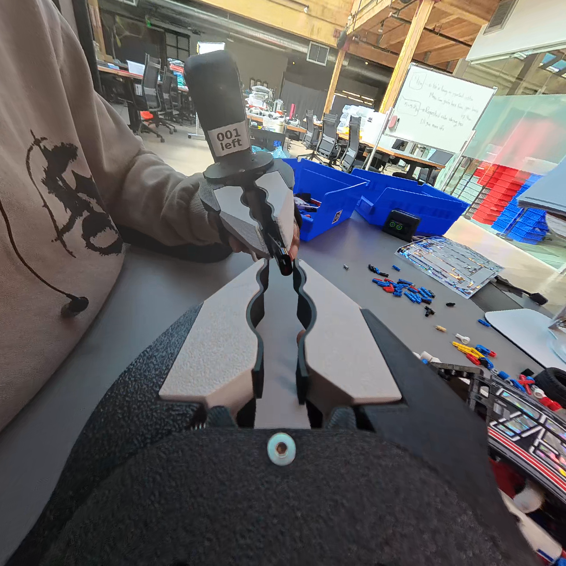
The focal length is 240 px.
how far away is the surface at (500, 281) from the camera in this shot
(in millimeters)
524 mm

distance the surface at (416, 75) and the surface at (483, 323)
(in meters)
3.067 m

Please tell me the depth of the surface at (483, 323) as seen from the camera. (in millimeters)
372 mm

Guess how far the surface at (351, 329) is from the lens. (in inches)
3.3 in

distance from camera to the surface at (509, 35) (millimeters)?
3825 mm

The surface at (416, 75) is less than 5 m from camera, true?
yes

